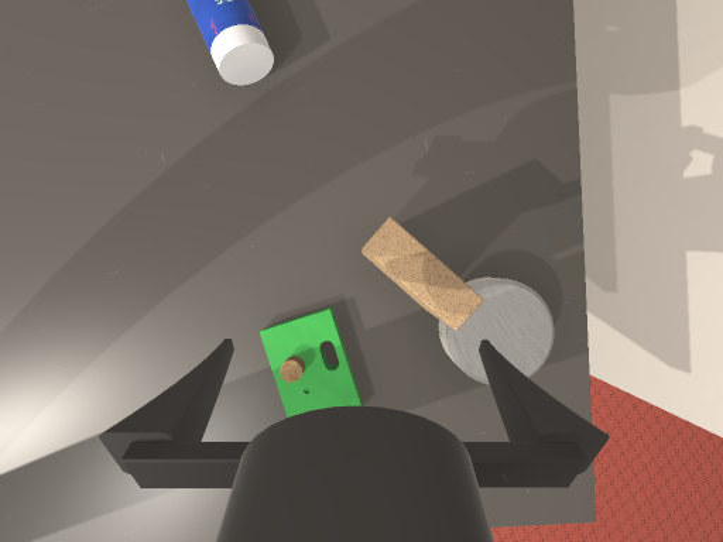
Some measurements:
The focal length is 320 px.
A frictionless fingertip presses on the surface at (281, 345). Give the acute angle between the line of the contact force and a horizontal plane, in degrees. 90°
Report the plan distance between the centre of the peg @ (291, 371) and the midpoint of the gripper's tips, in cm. 7.3 centimeters
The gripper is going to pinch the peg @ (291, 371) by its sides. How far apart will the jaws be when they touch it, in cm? 1.8 centimeters
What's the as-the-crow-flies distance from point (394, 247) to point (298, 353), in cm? 13.6 centimeters
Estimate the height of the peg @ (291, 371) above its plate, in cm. 1.3 centimeters
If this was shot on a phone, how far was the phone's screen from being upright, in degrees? 89°
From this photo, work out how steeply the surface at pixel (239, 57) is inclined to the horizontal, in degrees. 90°
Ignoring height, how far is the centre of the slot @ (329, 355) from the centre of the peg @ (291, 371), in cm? 3.1 centimeters
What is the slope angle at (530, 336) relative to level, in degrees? 0°
